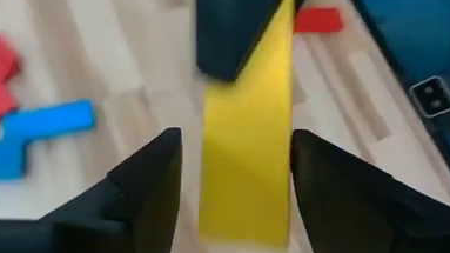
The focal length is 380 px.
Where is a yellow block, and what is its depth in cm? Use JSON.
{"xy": [243, 204], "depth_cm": 10.5}
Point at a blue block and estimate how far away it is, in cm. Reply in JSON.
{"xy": [42, 122], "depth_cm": 32.8}
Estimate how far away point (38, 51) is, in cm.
37.1
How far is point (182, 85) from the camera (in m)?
0.403
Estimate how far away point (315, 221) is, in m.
0.086
